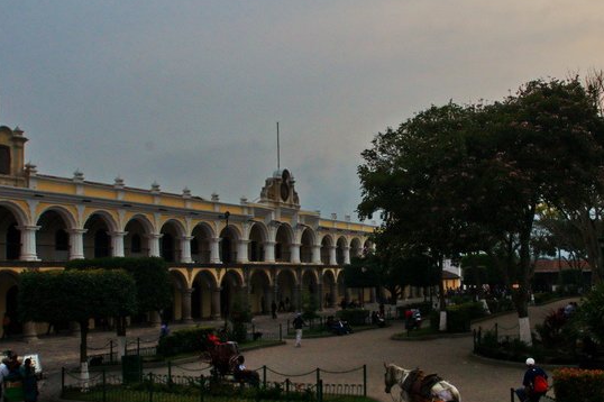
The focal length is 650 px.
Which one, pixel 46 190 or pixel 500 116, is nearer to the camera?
pixel 500 116

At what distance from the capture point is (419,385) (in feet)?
33.9

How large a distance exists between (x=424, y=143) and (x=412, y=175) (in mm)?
1380

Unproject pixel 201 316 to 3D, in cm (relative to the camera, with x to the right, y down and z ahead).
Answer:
(-697, 806, 4578)

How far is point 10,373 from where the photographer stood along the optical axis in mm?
15844

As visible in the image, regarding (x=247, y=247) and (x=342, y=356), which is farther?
(x=247, y=247)

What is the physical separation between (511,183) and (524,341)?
17.0ft

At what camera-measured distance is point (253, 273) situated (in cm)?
4895

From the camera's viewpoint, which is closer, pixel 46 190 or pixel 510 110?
pixel 510 110

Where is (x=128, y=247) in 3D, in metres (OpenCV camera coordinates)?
(-10.92, 2.97, 41.95)

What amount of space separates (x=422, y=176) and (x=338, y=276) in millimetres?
37846

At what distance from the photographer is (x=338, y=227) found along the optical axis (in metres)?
61.7

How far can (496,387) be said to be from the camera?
49.8ft

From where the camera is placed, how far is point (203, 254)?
153ft

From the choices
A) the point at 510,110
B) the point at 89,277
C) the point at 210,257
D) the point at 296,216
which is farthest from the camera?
the point at 296,216

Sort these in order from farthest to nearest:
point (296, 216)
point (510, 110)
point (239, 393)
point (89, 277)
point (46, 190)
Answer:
point (296, 216), point (46, 190), point (510, 110), point (89, 277), point (239, 393)

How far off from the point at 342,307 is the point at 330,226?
47.9ft

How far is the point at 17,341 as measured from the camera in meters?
32.0

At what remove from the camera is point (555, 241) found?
4762 centimetres

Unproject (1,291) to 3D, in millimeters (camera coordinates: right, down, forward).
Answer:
(-15289, 4643, 34371)

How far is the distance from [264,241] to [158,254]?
1126cm

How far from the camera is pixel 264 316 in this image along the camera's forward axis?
159 feet

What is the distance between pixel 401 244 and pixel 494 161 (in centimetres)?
970
